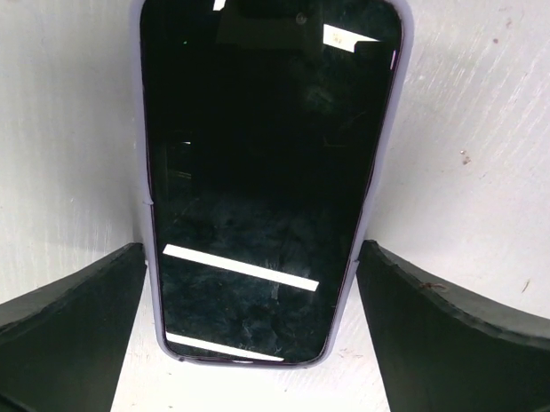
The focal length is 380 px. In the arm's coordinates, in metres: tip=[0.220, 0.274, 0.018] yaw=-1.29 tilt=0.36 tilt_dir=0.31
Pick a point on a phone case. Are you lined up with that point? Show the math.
Phone case: at (406, 19)
Spot straight below the gripper: (250, 248)
Gap right in the picture ≈ 0.047 m
Gap up in the picture ≈ 0.080 m
Picture right, in the arm's axes = (cos(yaw), sin(yaw)) = (cos(-1.29), sin(-1.29)) = (0.277, -0.961)
Picture up, in the arm's axes = (-sin(yaw), cos(yaw)) = (0.961, 0.277)
Move = gap right × picture right + gap up × picture up = 0.047 × (0.277, -0.961) + 0.080 × (0.961, 0.277) = (0.090, -0.023) m
New position = tip + move = (0.220, 0.274) + (0.090, -0.023) = (0.310, 0.251) m
Length of the move = √(0.090² + (-0.023)²) = 0.093 m
Lined up (within 0.02 m)? 0.093 ≥ 0.02, so no
